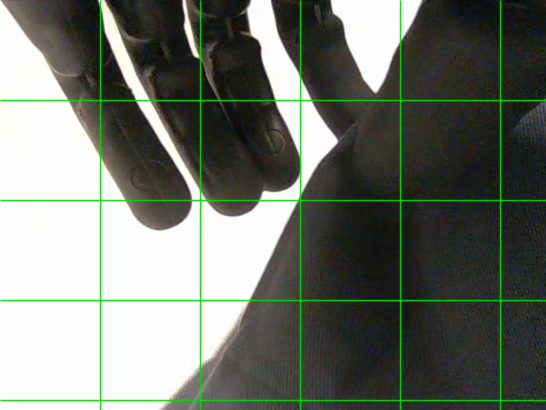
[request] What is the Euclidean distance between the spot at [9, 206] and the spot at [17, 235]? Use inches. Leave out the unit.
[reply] 1.5
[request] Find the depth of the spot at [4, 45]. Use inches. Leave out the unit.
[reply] 21.9
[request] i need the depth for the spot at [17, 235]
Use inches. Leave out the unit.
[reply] 23.2
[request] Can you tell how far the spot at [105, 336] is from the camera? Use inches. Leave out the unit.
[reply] 20.5
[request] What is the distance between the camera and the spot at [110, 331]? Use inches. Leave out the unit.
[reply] 20.6
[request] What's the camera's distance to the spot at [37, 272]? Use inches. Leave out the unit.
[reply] 23.8
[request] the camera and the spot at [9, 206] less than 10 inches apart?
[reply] no
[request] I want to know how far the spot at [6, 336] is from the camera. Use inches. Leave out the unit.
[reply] 23.6
